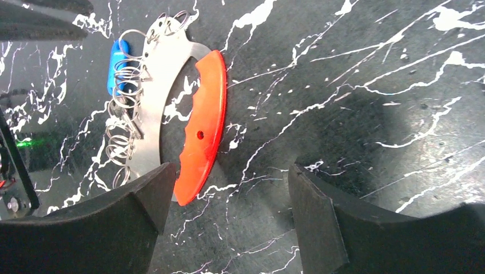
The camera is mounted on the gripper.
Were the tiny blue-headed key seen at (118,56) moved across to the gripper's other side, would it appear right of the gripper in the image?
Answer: yes
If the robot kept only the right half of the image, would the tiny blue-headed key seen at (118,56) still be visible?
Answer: no
